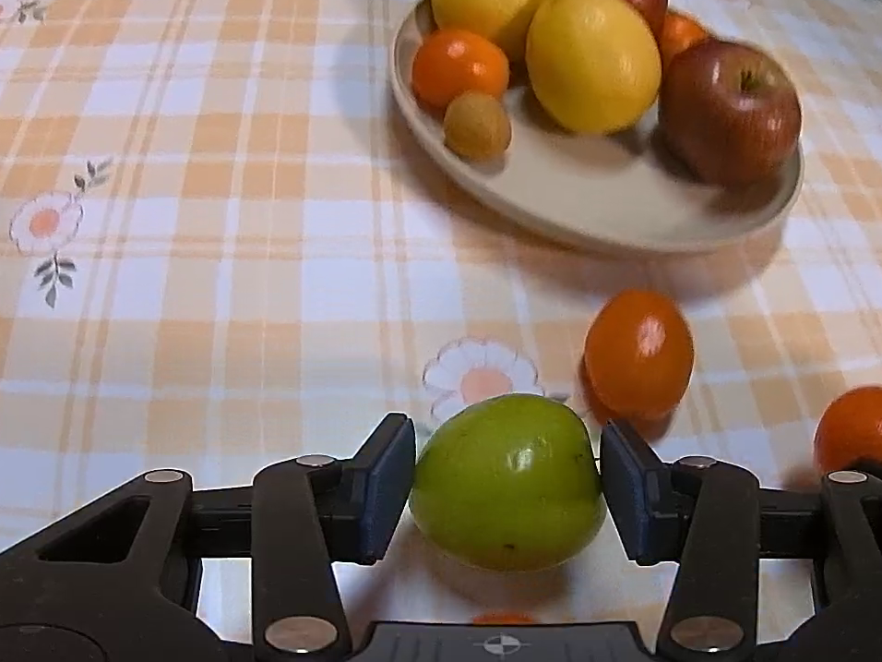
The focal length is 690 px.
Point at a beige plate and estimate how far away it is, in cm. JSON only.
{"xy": [611, 207], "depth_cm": 28.3}
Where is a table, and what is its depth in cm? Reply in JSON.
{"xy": [103, 198], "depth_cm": 23.4}
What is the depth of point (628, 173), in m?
0.297
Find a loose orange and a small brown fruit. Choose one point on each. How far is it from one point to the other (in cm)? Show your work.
Loose orange: at (638, 355), depth ≈ 21.1 cm
Small brown fruit: at (479, 126), depth ≈ 26.6 cm
Gap in the image plane ≈ 9.7 cm
Depth gap = 26.6 - 21.1 = 5.5 cm
Distance = √(gap in the image plane² + depth gap²) = √(9.7² + 5.5²) = 11.2 cm
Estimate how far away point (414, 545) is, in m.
0.187
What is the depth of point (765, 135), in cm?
27.1
